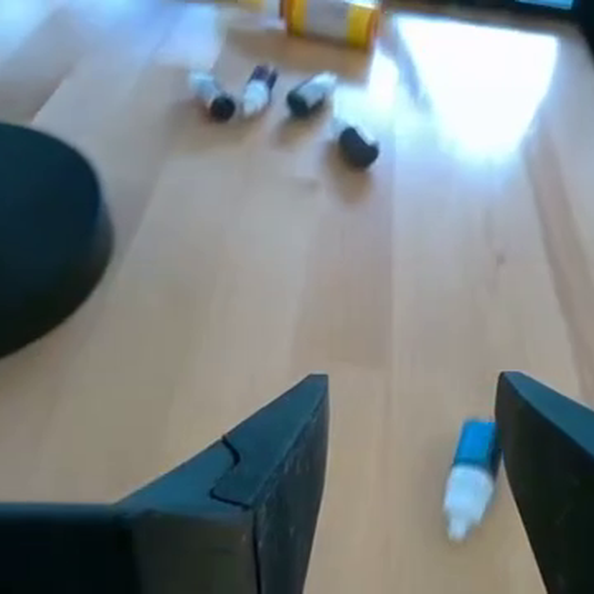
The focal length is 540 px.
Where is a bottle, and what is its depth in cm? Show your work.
Location: (477, 459)
Edge pixels: (458, 540), (484, 421)
Size in pixels = sqrt((484 - 458)^2 + (540 - 421)^2) = 122 px
Real size: about 4.9 cm
Depth = focal length * real size / size in pixels = 540 * 4.9 / 122 = 21.7 cm
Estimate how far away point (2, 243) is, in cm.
24.1
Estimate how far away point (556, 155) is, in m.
0.392
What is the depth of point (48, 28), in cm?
41.8
